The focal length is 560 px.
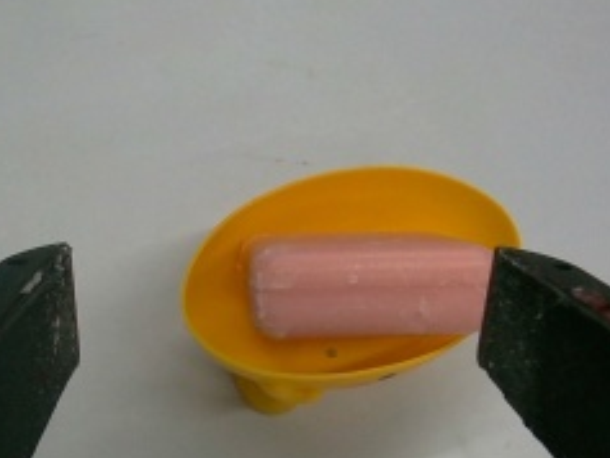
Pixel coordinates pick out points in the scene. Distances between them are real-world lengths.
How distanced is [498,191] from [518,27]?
15.7 cm

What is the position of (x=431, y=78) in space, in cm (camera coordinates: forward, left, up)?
(35.1, -7.4, 9.0)

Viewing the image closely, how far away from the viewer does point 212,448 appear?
0.654 ft

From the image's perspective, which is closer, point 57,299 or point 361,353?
point 57,299

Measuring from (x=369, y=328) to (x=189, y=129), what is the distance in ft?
0.529

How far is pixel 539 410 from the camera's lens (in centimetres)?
9.0

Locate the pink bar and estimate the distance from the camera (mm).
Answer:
(369, 286), 167 mm

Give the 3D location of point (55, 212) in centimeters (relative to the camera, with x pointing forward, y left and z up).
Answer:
(24.0, 11.3, 0.8)

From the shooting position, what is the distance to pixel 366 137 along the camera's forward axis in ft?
1.017

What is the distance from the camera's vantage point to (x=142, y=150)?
0.888 ft

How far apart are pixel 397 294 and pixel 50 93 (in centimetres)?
21.3

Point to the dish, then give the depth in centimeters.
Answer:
[220,307], 17.8 centimeters

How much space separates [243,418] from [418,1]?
1.017ft

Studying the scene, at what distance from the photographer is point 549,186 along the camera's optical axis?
0.319m

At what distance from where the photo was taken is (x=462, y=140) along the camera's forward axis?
0.325m

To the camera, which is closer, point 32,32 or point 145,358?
point 145,358

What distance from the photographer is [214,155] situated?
279 mm

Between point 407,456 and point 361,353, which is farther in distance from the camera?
point 407,456

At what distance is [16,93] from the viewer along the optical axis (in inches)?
10.76
